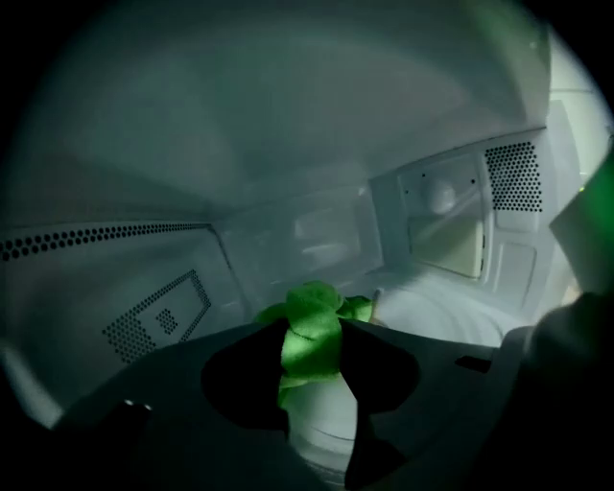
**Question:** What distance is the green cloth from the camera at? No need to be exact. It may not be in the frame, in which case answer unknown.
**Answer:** The distance from the camera to the green cloth is 8 centimeters.

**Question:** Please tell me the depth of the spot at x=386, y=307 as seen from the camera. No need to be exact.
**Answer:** The estimated depth of the spot at x=386, y=307 from the camera is 17 centimeters.

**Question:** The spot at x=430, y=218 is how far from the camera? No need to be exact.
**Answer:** The spot at x=430, y=218 sits 15 centimeters from the camera.

